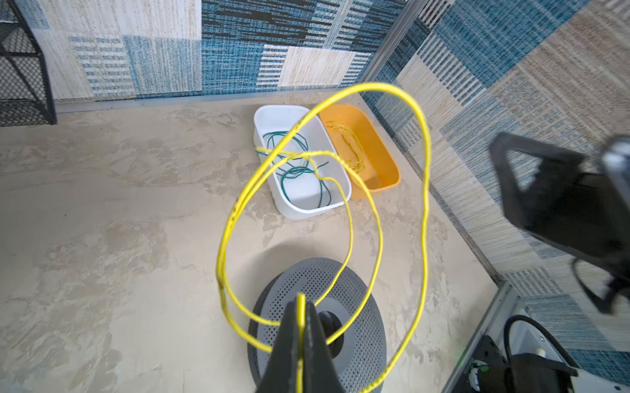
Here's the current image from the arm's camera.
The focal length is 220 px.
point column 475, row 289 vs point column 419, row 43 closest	Point column 475, row 289
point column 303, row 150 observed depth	21.3 in
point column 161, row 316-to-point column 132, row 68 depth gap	4.5 in
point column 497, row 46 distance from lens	20.4 in
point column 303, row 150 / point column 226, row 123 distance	7.3 in
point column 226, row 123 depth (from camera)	19.6 in
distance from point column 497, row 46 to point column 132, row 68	31.3 in
